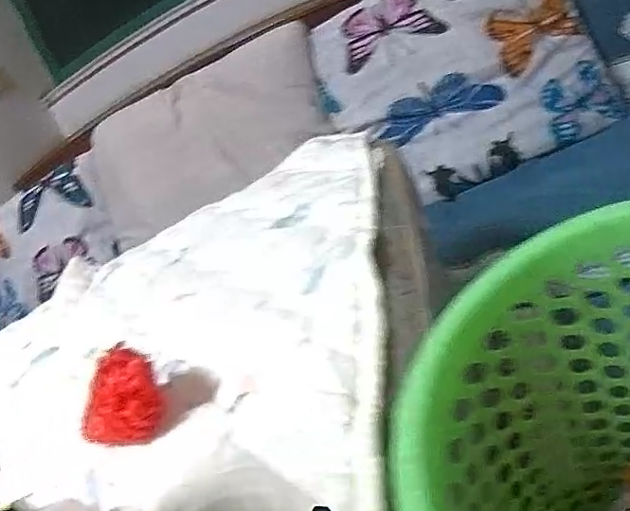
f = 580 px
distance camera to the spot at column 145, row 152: 1.313 m
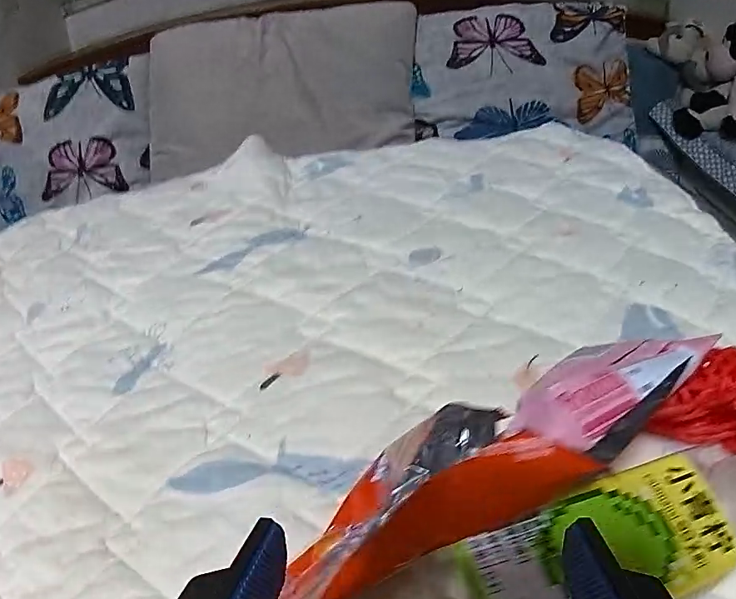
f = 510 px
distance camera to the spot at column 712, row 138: 1.048 m
